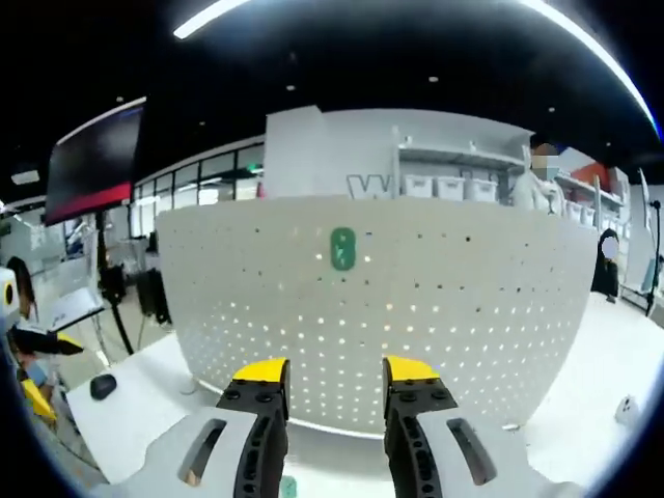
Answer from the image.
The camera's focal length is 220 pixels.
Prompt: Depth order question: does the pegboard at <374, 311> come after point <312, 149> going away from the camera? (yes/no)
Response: no

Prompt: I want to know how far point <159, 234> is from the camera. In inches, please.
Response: 11.9

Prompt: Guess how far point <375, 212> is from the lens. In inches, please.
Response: 8.3

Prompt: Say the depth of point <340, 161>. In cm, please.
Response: 262.0

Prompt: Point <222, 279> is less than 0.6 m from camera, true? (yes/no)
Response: yes

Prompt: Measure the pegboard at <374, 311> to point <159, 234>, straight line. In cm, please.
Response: 38.0

